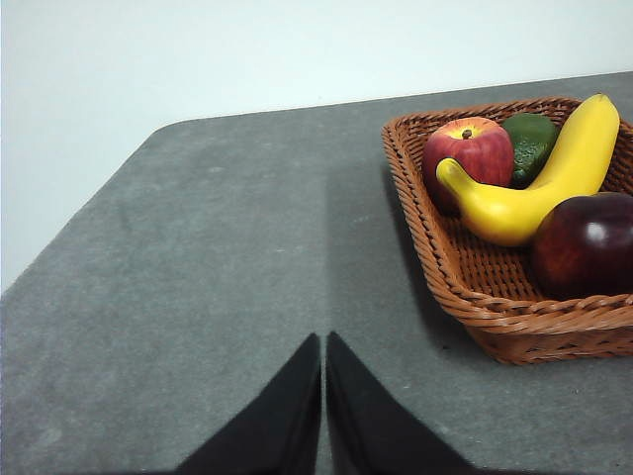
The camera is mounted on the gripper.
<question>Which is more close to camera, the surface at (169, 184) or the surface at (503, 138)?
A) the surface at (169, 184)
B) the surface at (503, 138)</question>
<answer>B</answer>
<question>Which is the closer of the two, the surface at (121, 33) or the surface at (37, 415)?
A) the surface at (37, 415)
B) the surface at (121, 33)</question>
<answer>A</answer>
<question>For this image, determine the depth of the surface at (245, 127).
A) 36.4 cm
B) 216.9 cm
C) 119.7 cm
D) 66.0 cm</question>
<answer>D</answer>
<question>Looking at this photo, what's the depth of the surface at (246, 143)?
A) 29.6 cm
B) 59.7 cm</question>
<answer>B</answer>
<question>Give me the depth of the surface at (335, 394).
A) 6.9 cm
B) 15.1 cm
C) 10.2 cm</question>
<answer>C</answer>
